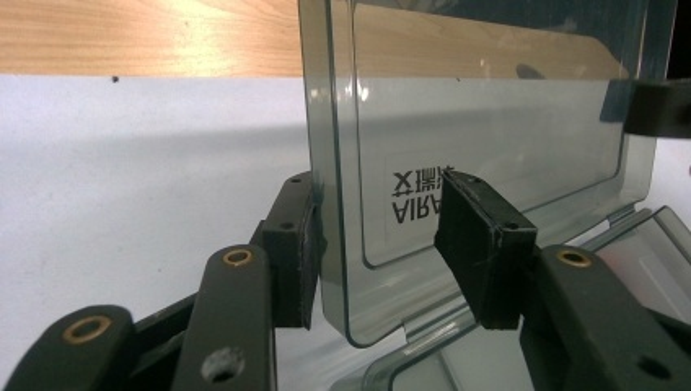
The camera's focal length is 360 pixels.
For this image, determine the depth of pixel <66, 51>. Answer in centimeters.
15.8
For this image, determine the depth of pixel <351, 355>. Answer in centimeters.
11.8
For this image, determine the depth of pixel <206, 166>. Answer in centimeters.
13.5
